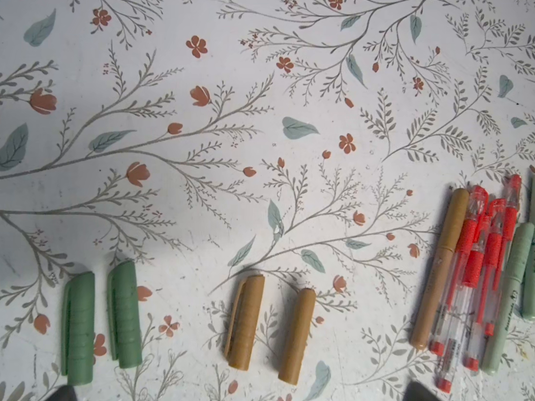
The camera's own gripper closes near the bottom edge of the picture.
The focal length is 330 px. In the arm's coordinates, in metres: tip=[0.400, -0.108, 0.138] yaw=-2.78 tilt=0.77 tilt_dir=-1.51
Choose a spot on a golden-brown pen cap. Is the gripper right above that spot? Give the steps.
Golden-brown pen cap: pixel (245, 309)
Spot straight below the gripper: (186, 351)
Error right in the picture ≈ 0.036 m
Error up in the picture ≈ 0.024 m
Picture right, in the arm's axes = (cos(yaw), sin(yaw)) = (cos(-2.78), sin(-2.78)) = (-0.935, -0.354)
Picture up, in the arm's axes = (-sin(yaw), cos(yaw)) = (0.354, -0.935)
Move = error right * picture right + error up * picture up = 0.036 * (-0.935, -0.354) + 0.024 * (0.354, -0.935) = (-0.025, -0.035) m
Goal = tip + move = (0.400, -0.108) + (-0.025, -0.035) = (0.375, -0.143) m
Distance to move = sqrt((-0.025)^2 + (-0.035)^2) = 0.043 m
Lined up (within 0.02 m)? 0.043 >= 0.02, so no
